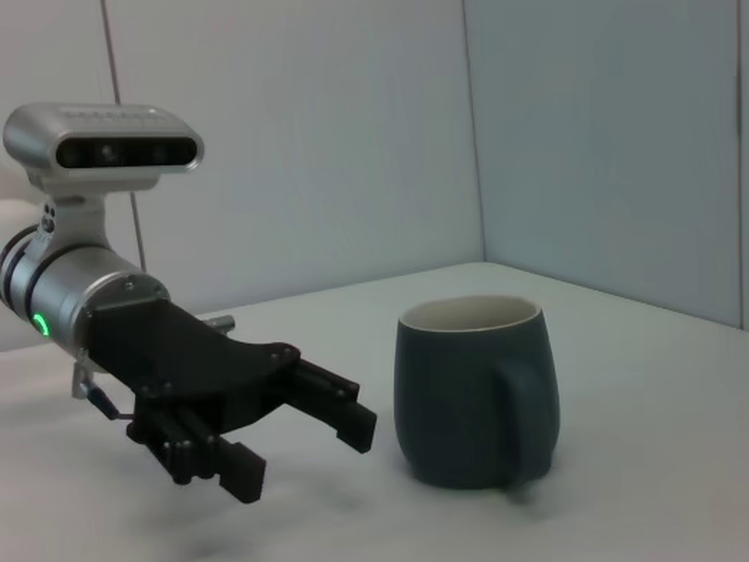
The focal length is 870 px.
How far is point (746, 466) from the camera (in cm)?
46.3
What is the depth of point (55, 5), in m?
0.792
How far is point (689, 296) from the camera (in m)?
0.742
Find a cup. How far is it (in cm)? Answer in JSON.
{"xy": [473, 388], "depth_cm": 44.2}
